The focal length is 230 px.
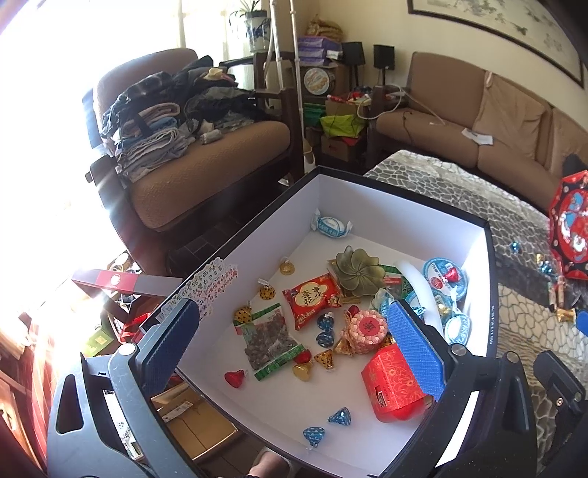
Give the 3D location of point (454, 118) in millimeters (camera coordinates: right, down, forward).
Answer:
(1116, -818, 1108)

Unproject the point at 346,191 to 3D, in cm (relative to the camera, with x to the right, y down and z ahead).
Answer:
(8.6, -7.2, 34.6)

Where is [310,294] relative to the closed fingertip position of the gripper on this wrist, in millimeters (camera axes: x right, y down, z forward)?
(24, 40, 154)

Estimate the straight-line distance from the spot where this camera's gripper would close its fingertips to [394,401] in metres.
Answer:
0.134

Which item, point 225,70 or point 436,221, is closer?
point 436,221

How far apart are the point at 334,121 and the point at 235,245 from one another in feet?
4.566

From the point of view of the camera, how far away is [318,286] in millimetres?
290

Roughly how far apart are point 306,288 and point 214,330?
131 millimetres

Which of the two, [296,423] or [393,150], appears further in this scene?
[393,150]

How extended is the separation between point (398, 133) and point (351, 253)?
104.8 centimetres

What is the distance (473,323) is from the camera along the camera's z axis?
0.177 m

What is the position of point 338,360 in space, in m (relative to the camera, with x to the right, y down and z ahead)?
(0.054, 0.144, 0.234)

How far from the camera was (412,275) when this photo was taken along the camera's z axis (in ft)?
0.852

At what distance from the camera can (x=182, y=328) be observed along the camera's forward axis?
0.287 feet

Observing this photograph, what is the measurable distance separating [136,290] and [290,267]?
0.828ft

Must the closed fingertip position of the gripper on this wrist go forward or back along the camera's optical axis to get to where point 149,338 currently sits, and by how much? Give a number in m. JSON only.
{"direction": "back", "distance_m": 0.060}

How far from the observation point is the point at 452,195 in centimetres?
48.2

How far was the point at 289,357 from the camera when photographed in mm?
229

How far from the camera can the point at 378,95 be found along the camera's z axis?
3.478ft

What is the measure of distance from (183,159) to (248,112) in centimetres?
39.3

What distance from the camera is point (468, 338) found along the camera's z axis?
174 mm

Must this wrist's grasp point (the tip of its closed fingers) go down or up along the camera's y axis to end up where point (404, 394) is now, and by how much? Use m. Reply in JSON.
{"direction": "down", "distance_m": 0.095}

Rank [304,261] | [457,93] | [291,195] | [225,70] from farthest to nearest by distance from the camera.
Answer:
[457,93] > [225,70] > [304,261] > [291,195]

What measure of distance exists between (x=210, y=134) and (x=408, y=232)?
29.23 inches

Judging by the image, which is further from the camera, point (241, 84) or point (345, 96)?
point (345, 96)

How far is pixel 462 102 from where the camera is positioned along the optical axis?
1009 millimetres

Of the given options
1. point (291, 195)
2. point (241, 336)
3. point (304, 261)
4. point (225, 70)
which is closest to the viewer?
point (241, 336)
